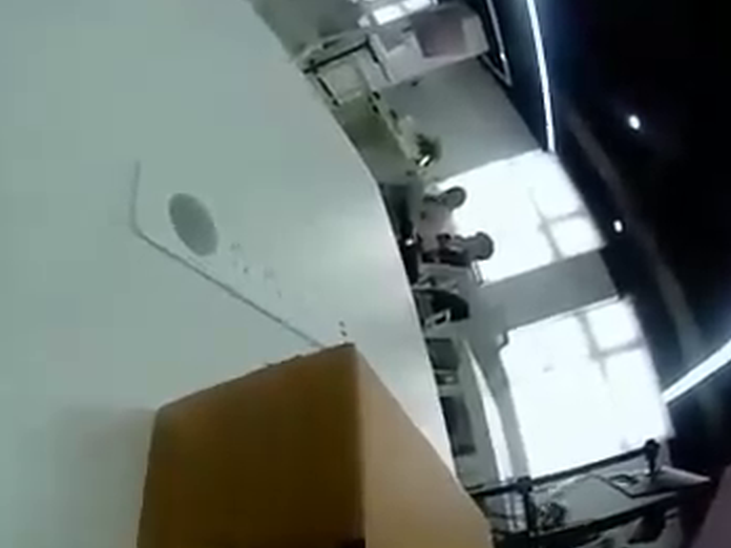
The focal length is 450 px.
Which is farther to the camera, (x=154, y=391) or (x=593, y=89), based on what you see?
(x=593, y=89)

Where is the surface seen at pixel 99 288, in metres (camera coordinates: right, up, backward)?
(-0.108, -0.002, -0.159)

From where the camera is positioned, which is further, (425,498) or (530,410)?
(530,410)

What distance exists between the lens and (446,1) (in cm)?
521.1

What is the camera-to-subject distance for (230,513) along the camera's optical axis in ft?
0.351

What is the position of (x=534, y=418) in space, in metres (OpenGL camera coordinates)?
(1.890, -1.485, -4.422)

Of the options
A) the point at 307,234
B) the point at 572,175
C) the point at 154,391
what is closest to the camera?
the point at 154,391

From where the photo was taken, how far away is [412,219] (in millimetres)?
3189

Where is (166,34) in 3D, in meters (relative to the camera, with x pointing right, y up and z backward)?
(-0.153, 0.211, -0.307)

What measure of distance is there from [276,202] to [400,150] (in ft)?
12.485

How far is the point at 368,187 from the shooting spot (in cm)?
91.8

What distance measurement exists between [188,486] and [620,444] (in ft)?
16.886

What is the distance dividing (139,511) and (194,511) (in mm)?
38

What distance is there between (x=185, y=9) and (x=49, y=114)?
28.9 cm

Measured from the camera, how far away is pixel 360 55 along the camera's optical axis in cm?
337.9

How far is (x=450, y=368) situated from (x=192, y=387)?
2330 mm

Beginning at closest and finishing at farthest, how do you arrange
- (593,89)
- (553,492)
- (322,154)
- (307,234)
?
(307,234)
(322,154)
(553,492)
(593,89)

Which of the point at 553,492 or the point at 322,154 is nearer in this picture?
the point at 322,154

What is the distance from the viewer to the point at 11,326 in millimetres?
112

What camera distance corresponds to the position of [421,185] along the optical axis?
3.972m

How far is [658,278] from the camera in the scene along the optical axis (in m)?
4.150

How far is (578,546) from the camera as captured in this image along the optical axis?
71.5 centimetres

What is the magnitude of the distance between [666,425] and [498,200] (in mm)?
3425
